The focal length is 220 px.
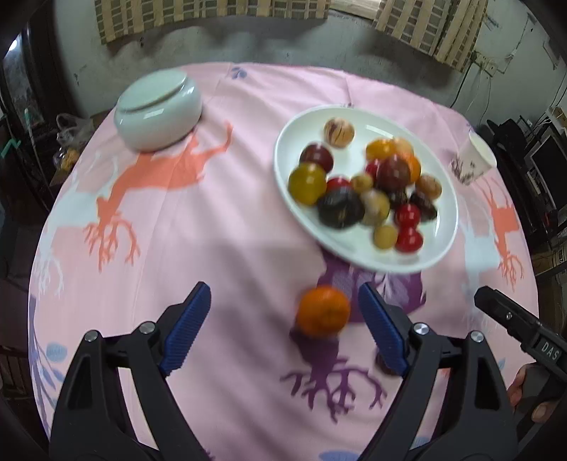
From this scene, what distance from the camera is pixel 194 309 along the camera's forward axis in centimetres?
9.4

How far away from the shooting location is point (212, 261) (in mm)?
201

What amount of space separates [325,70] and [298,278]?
1.417ft

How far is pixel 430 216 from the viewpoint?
0.704 ft

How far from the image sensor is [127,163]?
9.69 inches

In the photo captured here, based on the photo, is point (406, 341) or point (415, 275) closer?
point (406, 341)

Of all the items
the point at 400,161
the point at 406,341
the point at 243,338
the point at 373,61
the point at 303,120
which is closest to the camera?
the point at 406,341

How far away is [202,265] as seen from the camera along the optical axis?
0.198 m

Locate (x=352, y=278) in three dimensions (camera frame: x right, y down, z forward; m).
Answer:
(0.069, 0.053, 0.207)

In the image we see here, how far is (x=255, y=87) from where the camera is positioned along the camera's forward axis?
330 millimetres

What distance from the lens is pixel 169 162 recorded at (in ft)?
0.818

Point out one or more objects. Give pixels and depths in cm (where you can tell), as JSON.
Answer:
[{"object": "paper cup", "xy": [475, 160]}, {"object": "white plate", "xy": [294, 131], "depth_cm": 25.9}, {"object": "pale lidded bowl", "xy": [158, 108], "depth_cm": 21.0}, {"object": "orange", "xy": [323, 311], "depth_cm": 16.0}]

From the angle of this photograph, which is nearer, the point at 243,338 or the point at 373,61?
the point at 243,338

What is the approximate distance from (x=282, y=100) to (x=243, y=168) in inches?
6.15

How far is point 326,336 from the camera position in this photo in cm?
16.5

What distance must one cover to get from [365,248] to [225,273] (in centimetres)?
14.2

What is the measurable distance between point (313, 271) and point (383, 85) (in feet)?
1.512

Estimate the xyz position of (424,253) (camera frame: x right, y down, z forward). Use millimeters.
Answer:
(160, 31, 209)
